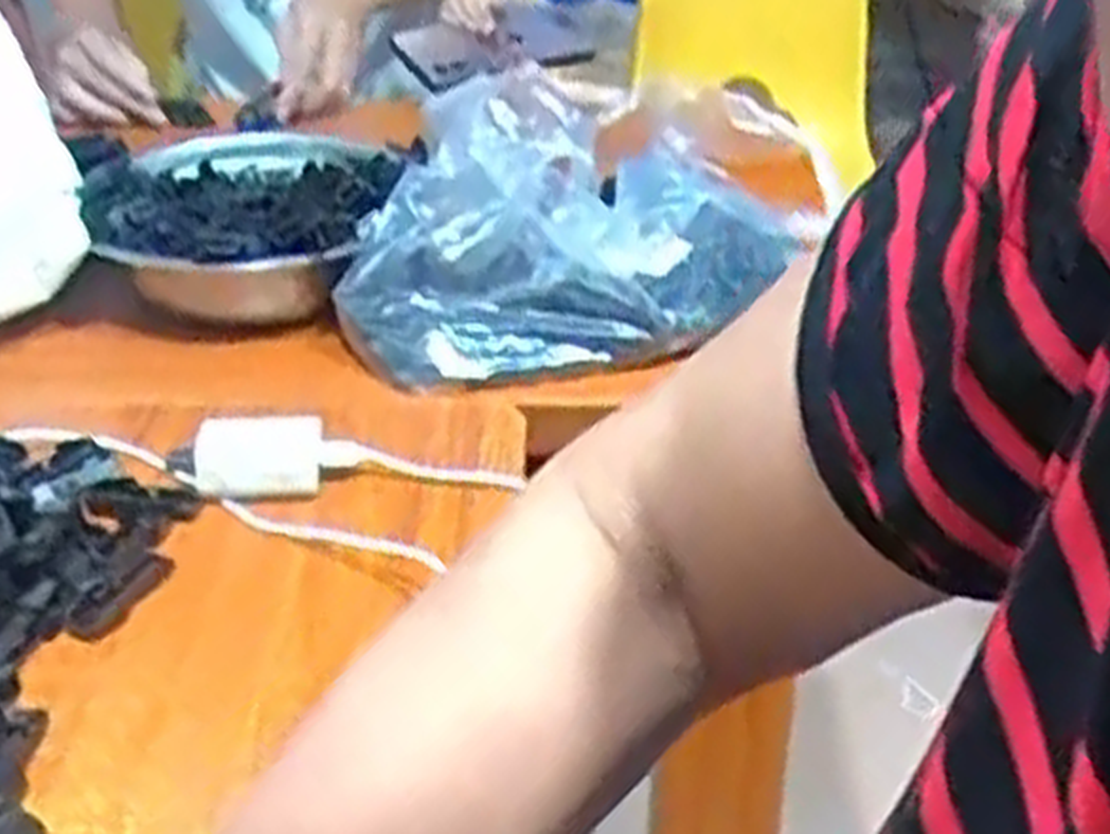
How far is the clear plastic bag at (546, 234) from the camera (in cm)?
80.6
